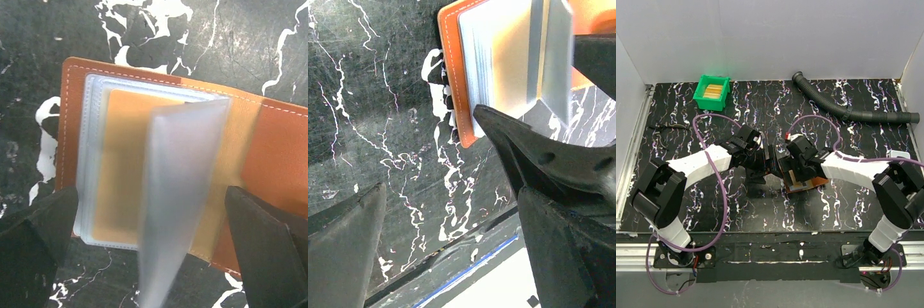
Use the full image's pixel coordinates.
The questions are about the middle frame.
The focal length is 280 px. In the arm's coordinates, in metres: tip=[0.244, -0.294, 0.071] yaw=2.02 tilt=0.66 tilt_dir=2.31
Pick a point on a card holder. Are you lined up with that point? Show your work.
Card holder: at (496, 58)
Spot straight below the gripper: (400, 138)
Gap right in the picture ≈ 0.070 m
Gap up in the picture ≈ 0.042 m
Picture right, in the arm's axes = (cos(yaw), sin(yaw)) = (cos(2.02), sin(2.02)) = (-0.434, 0.901)
Picture up, in the arm's axes = (-sin(yaw), cos(yaw)) = (-0.901, -0.434)
Move = gap right × picture right + gap up × picture up = 0.070 × (-0.434, 0.901) + 0.042 × (-0.901, -0.434) = (-0.068, 0.045) m
New position = tip + move = (0.244, -0.294) + (-0.068, 0.045) = (0.176, -0.249) m
Length of the move = √((-0.068)² + 0.045²) = 0.082 m
Lined up (within 0.02 m)? 0.082 ≥ 0.02, so no
